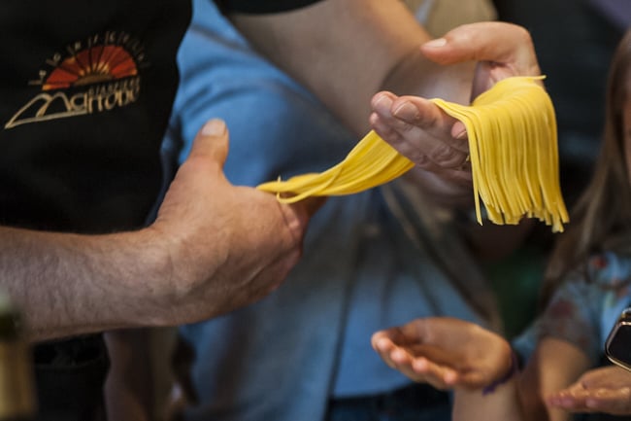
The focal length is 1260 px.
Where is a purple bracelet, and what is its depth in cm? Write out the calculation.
Pixel: (505, 376)
Endpoints: (482, 395), (517, 359)
Span in pixels = sqrt((517 - 482)**2 + (395 - 359)**2) = 50 px
Real span ~ 4.1 cm
Depth = focal length * real span / span in pixels = 1260 * 4.1 / 50 = 103.3 cm
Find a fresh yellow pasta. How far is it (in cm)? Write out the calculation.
Pixel: (493, 158)
Endpoints: (260, 185), (557, 150)
Span in pixels = sqrt((557 - 260)**2 + (185 - 150)**2) = 299 px
Real span ~ 21.4 cm
Depth = focal length * real span / span in pixels = 1260 * 21.4 / 299 = 90.2 cm
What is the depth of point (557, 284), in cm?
118.7
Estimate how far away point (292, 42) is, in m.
1.119
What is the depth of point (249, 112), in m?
1.140
